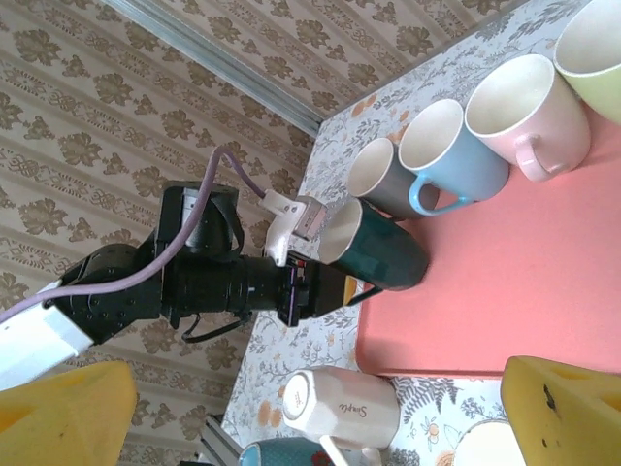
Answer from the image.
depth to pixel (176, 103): 811 mm
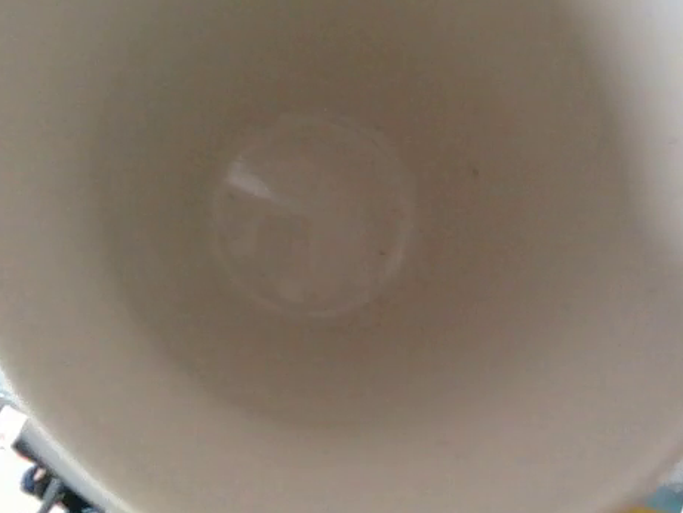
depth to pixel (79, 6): 71 mm
